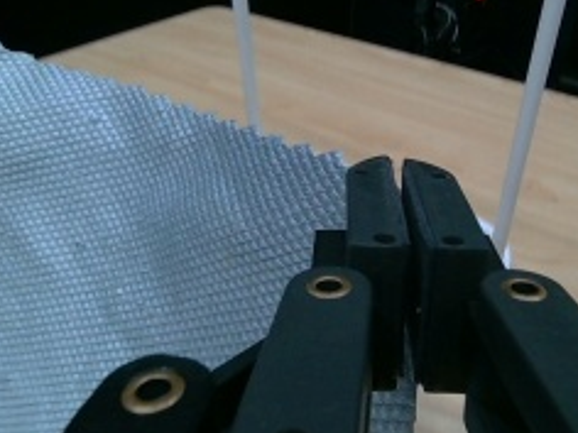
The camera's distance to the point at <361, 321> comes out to 64 mm.
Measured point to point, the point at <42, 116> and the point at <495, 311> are 180 mm apart.
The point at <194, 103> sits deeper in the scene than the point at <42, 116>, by 276 mm.
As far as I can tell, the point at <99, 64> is 556 mm from the camera.
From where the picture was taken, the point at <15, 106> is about 199 mm away.
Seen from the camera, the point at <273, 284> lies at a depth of 154 mm.
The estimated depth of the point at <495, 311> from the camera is 65 mm.
